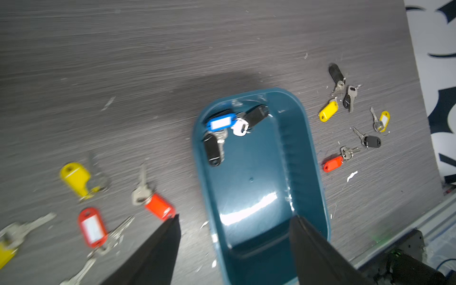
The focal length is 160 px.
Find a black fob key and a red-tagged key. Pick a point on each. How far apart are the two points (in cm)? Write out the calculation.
Black fob key: at (258, 113), depth ≈ 26.1 cm
Red-tagged key: at (91, 225), depth ≈ 20.5 cm
Offset across the image ≈ 26.8 cm
Depth offset = 26.1 - 20.5 = 5.6 cm
Distance = √(offset across the image² + depth offset²) = √(26.8² + 5.6²) = 27.4 cm
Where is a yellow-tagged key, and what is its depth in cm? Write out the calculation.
Pixel: (331, 108)
Edge pixels: (321, 120), (337, 101)
Apparent size = √((337 - 321)² + (120 - 101)²) = 25 px
True size ≈ 5.0 cm
Distance from the camera = focal length · true size / apparent size = 160 · 5.0 / 25 = 32.0 cm
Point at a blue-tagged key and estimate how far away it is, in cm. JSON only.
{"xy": [222, 122], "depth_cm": 22.9}
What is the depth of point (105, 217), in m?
0.21
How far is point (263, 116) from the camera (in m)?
0.26
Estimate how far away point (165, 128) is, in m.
0.24
